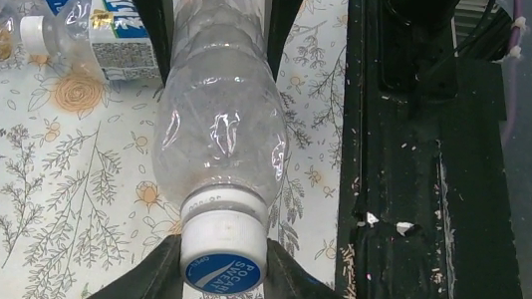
Hey, the gripper's getting a bit close to the white bottle cap near column 31, row 27 — which way should it scoot sideways to back off?
A: right
B: left
A
Does the claw lie to the left of the labelled bottle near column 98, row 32 here?
A: No
B: Yes
A
